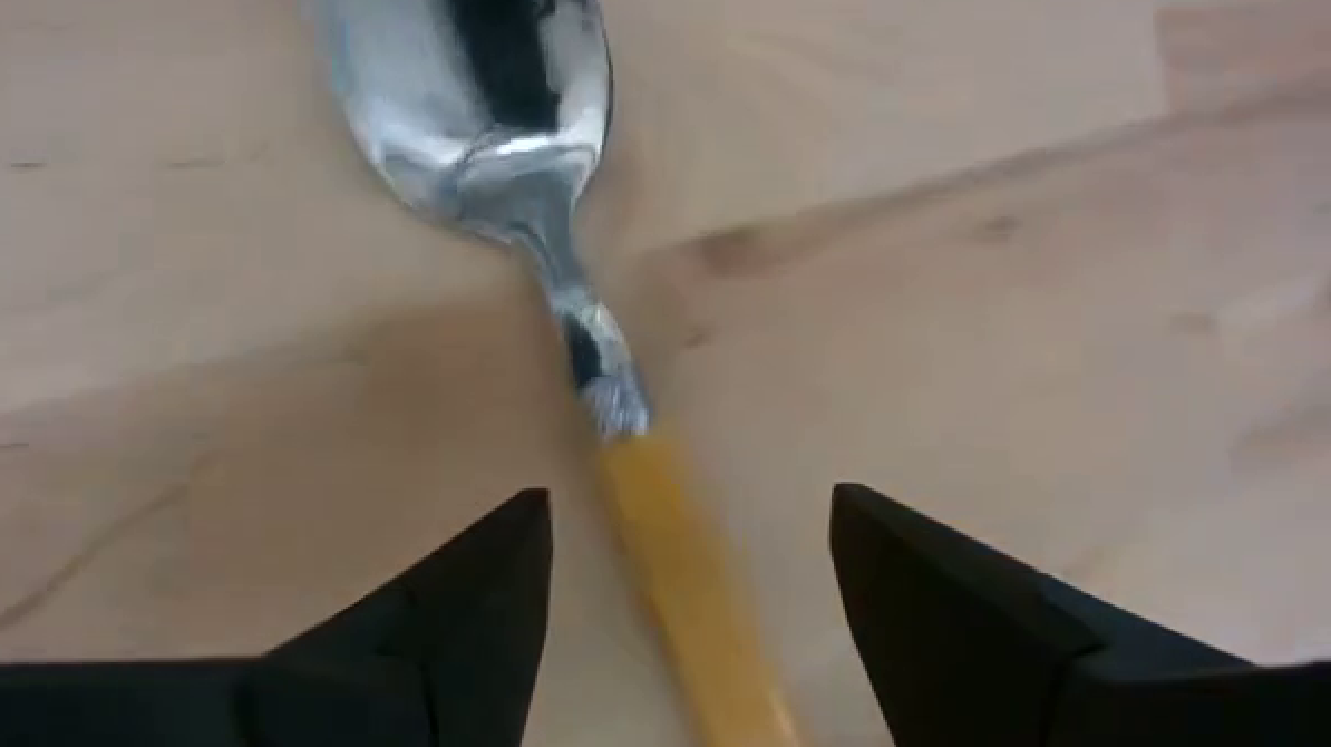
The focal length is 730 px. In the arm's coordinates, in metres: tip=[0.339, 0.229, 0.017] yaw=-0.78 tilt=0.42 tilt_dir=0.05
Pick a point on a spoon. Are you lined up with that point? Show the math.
Spoon: pixel (551, 275)
Spot straight below the gripper: (651, 497)
Offset right in the image ≈ -0.017 m
Offset up in the image ≈ 0.039 m
Image right, in the arm's axes = (cos(yaw), sin(yaw)) = (cos(-0.78), sin(-0.78)) = (0.711, -0.703)
Image up, in the arm's axes = (-sin(yaw), cos(yaw)) = (0.703, 0.711)
Move = offset right * image right + offset up * image up = -0.017 * (0.711, -0.703) + 0.039 * (0.703, 0.711) = (0.015, 0.040) m
Goal = tip + move = (0.339, 0.229) + (0.015, 0.040) = (0.354, 0.269) m
Distance to move = sqrt(0.015^2 + 0.040^2) = 0.043 m
Lined up (within 0.02 m)? 0.043 >= 0.02, so no
